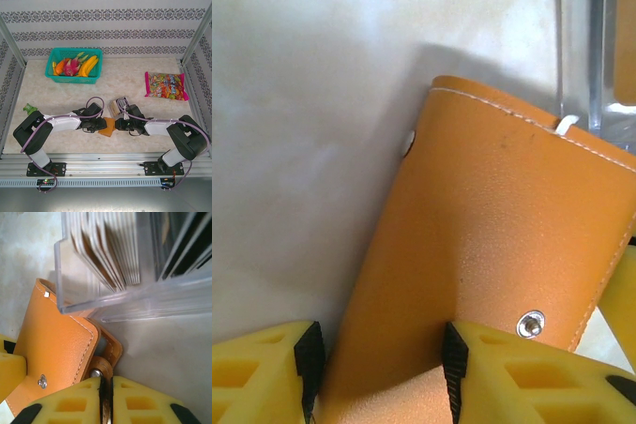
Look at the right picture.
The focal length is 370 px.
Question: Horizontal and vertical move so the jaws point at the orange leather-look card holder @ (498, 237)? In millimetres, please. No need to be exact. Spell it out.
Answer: Twenty-eight millimetres right and twenty-five millimetres up

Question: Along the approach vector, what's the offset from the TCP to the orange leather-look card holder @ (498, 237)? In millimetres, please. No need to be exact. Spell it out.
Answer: Seven millimetres

